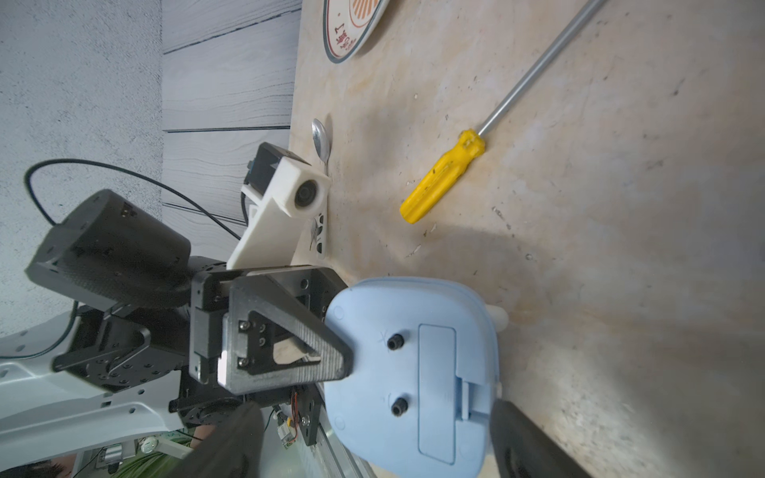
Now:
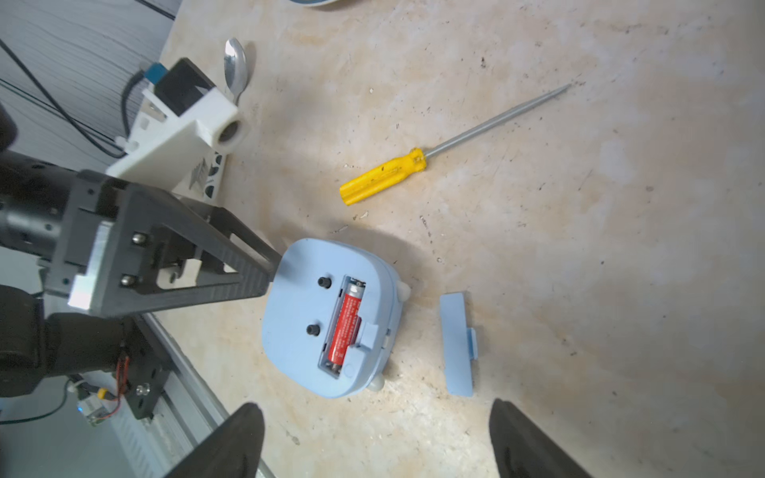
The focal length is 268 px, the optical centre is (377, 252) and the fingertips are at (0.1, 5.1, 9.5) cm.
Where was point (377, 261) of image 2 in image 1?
[452, 289]
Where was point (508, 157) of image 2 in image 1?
[599, 76]
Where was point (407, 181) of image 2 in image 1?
[468, 172]
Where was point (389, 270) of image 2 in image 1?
[470, 295]
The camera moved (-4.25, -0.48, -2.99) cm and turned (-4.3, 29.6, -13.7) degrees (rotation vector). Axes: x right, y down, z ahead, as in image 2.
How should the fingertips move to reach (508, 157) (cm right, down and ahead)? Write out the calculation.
In image 1: (599, 76)
Lens distortion: small
With the camera's turn undone = (599, 76) rotated by (4.3, -29.6, 13.7) degrees = (457, 126)
Parallax in x = 457 − 508 = -51 px
Pixels from centre = 457 − 377 = 80 px
Depth = (focal length × move right − pixels from centre × move ahead) ÷ parallax = (268 × (-4.25) − 80 × (-2.99)) ÷ (-51) = (-1139 − (-239.2)) ÷ (-51) = -899.8 ÷ (-51) = 17.6 cm
Right of the camera ≈ 8.7 cm
Down from the camera ≈ -5.9 cm
From the fingertips = (right, down, depth) − fingertips = (8.7, -5.9, 17.6) − (0.1, 5.1, 9.5) = (8.6, -11.0, 8.1) cm
Would closing now pinch that exact spot? no
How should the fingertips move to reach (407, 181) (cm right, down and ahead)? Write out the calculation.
In image 1: (468, 172)
Lens distortion: small
With the camera's turn undone = (468, 172) rotated by (4.3, -29.6, 13.7) degrees = (346, 161)
Parallax in x = 346 − 407 = -61 px
Pixels from centre = 346 − 377 = -31 px
Depth = (focal length × move right − pixels from centre × move ahead) ÷ parallax = (268 × (-4.25) − (-31) × (-2.99)) ÷ (-61) = (-1139 − 92.69) ÷ (-61) = -1231.69 ÷ (-61) = 20.2 cm
Right of the camera ≈ 2.3 cm
Down from the camera ≈ -5.0 cm
From the fingertips = (right, down, depth) − fingertips = (2.3, -5.0, 20.2) − (0.1, 5.1, 9.5) = (2.2, -10.1, 10.7) cm
Would closing now pinch that exact spot? no
